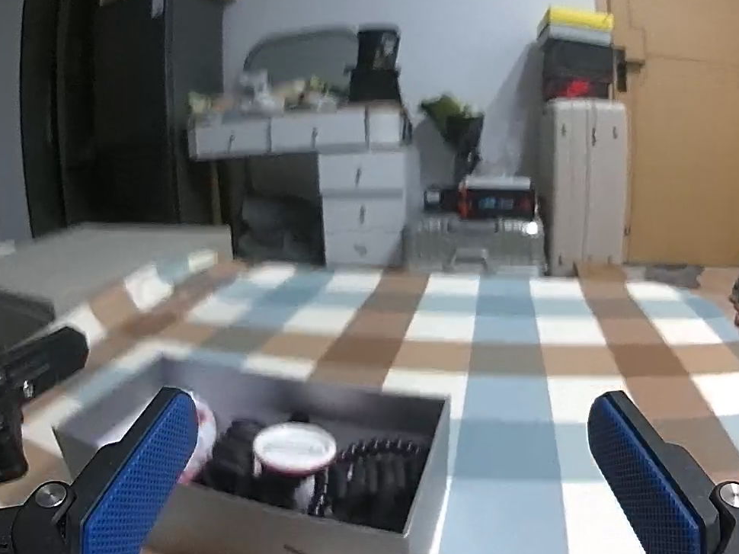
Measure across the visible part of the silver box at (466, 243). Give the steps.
True span ≈ 45.7 cm
Endpoints: (404, 241), (544, 247)
Span in the image = √((544 − 404)² + (247 − 241)²) = 140 px
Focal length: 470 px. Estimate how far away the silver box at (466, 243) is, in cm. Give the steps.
Depth = focal length × true span ÷ span in the image = 470 × 45.7 ÷ 140 = 153.4 cm
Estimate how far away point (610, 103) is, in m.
1.502
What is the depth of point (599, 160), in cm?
153.1
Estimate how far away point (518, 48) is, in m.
1.945
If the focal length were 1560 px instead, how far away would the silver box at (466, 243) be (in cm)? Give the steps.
Depth = focal length × true span ÷ span in the image = 1560 × 45.7 ÷ 140 = 509.2 cm
